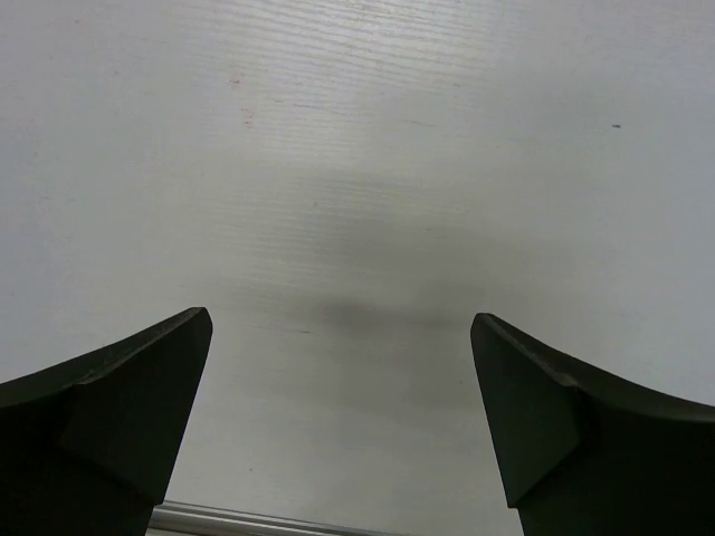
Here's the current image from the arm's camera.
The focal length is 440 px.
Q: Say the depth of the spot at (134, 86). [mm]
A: 235 millimetres
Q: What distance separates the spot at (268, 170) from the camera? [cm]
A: 24.4 centimetres
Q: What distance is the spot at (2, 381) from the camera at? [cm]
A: 30.2 centimetres
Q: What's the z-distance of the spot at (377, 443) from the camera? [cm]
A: 29.8 centimetres
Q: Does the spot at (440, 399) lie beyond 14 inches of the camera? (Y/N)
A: N
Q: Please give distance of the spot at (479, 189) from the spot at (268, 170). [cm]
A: 11.8 centimetres
